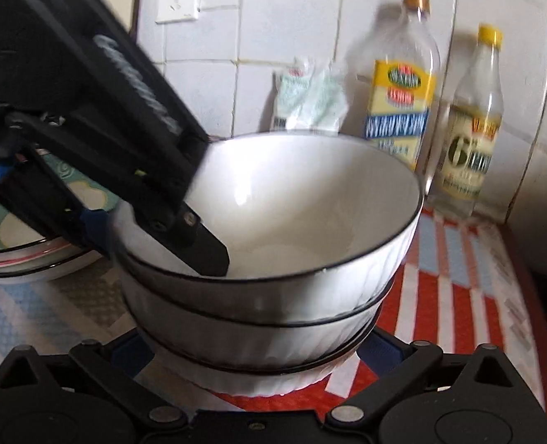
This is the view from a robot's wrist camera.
Which is farther away in this picture, the spot at pixel column 354, row 68 or the spot at pixel column 420, row 54? the spot at pixel column 354, row 68
Does the spot at pixel column 47, row 386 appear deeper in the image than the spot at pixel column 422, row 92? nope
What's farther from the viewpoint: the spot at pixel column 132, row 162 or the spot at pixel column 128, row 15? the spot at pixel column 128, row 15
For this image, determine the depth of the spot at pixel column 75, row 75. Use cm. approx. 5.6 centimetres
